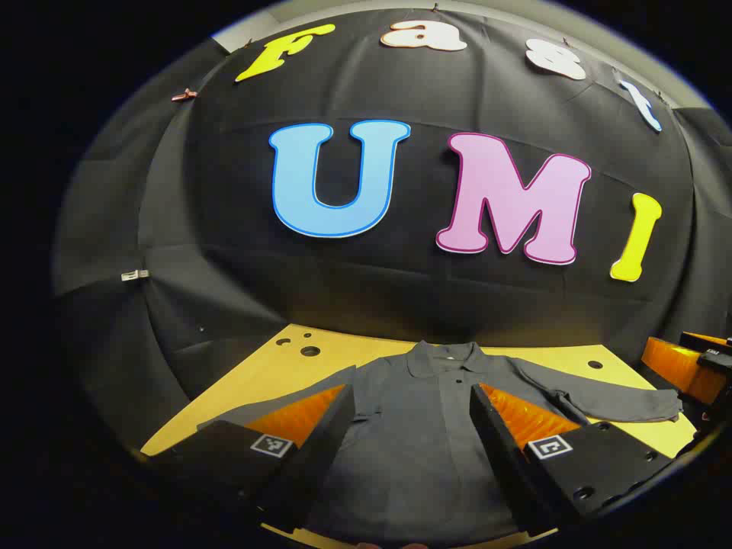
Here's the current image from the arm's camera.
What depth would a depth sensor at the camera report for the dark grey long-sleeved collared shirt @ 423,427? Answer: Around 0.337 meters.
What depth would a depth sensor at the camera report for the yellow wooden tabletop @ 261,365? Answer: Around 0.546 meters.
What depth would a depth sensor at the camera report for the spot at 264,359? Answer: Around 0.575 meters.
